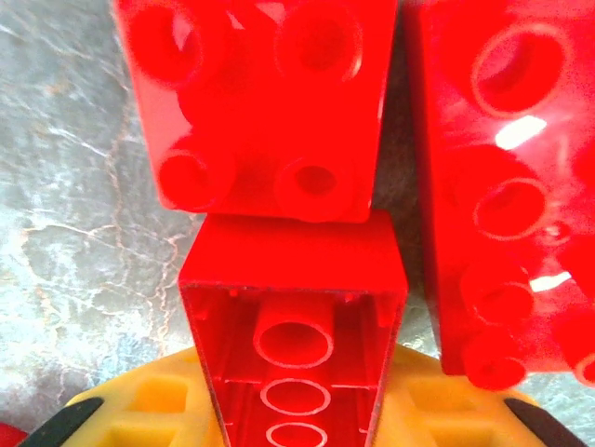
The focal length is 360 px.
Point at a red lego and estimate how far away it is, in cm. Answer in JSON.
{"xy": [294, 303], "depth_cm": 5.5}
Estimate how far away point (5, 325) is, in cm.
11.0
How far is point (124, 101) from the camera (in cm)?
6.7
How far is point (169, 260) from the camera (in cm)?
8.7
